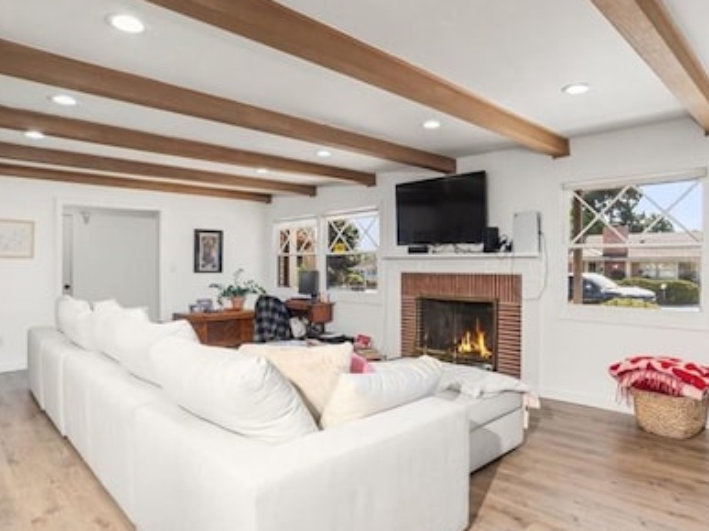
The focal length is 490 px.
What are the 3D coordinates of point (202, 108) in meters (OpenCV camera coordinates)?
(-0.96, -1.01, 3.28)

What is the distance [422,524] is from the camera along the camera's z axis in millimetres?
1922

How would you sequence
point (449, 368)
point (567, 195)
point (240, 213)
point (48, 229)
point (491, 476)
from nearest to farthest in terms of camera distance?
point (491, 476) < point (449, 368) < point (567, 195) < point (48, 229) < point (240, 213)

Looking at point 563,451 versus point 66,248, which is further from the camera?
point 66,248

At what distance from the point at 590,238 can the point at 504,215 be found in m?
0.83

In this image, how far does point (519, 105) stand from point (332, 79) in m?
1.31

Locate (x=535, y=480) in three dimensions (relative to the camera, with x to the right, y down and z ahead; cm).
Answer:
(103, 120, 267)

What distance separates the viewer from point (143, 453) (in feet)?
6.67

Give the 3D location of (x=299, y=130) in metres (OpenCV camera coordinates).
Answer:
(-0.39, -1.01, 3.75)

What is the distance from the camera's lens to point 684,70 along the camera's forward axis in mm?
2342

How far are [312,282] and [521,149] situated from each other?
345cm

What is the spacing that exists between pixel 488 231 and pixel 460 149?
838 millimetres

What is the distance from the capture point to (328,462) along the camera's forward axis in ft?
5.25

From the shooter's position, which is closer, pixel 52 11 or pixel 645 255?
pixel 52 11

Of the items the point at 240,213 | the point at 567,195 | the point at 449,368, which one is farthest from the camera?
the point at 240,213

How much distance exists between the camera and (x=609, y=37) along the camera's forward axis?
229 cm

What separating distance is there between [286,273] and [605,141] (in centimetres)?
504

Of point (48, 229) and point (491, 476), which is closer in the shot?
point (491, 476)

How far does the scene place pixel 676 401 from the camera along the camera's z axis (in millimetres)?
3210

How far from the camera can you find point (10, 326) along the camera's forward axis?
234 inches

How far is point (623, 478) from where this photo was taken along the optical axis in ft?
8.71

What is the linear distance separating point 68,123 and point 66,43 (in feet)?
5.03

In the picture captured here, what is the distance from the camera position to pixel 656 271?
3.78m
